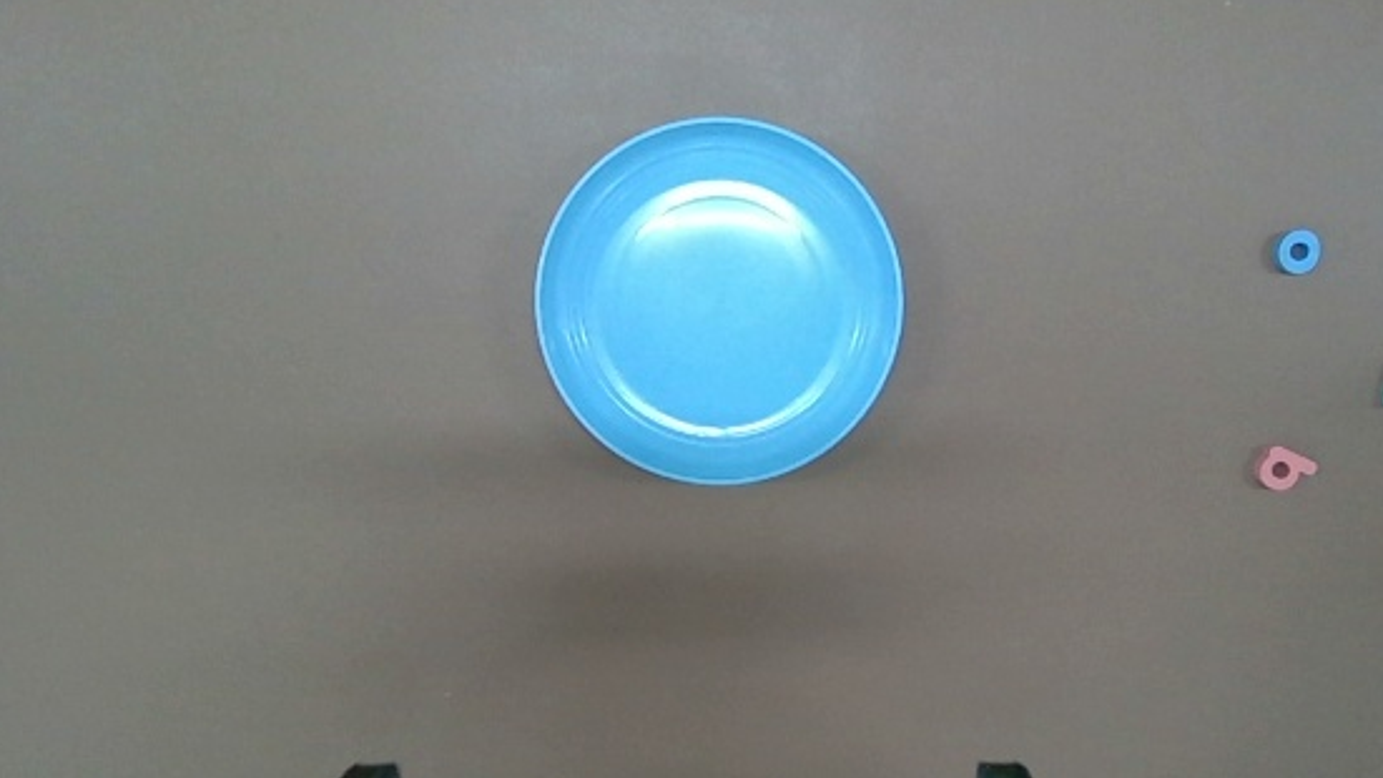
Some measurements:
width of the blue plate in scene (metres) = 0.201
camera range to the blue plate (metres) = 0.544
